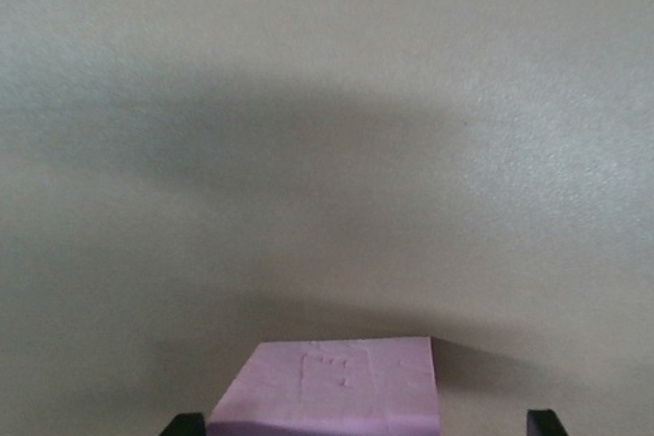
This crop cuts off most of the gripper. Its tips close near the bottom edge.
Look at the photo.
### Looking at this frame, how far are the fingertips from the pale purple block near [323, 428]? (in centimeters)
about 2.4 centimetres

